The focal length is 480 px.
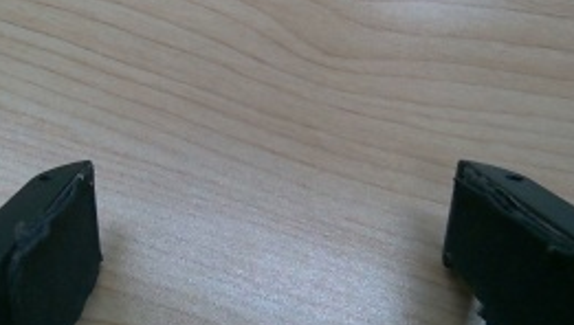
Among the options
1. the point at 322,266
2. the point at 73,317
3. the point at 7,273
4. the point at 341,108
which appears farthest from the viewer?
the point at 341,108

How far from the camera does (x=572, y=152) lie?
0.416 feet

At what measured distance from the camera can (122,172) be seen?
111 mm

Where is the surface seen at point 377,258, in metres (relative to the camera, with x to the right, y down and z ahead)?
(0.019, 0.021, 0.108)

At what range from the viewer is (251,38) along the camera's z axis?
0.441ft

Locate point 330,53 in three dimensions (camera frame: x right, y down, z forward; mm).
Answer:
(12, -30, 134)

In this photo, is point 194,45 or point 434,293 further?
point 194,45

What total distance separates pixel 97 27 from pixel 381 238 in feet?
0.315

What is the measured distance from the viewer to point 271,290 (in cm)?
10.2

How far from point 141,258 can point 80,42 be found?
0.066 metres

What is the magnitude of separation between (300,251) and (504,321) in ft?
0.137

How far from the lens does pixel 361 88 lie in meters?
0.130

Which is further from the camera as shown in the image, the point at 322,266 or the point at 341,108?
the point at 341,108

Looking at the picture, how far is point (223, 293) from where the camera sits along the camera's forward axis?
0.329 feet

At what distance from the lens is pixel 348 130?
0.403 feet

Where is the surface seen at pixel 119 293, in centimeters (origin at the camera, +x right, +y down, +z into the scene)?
(-3.5, 2.8, 9.8)

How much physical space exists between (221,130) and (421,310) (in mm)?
61

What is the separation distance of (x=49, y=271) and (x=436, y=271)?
0.259 ft

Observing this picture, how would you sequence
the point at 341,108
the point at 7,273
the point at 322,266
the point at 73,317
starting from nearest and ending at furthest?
the point at 7,273
the point at 73,317
the point at 322,266
the point at 341,108

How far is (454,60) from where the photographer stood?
0.138 meters

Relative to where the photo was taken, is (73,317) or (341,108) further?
(341,108)

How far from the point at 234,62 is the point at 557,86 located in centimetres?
8.7

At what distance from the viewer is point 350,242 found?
10.9 centimetres
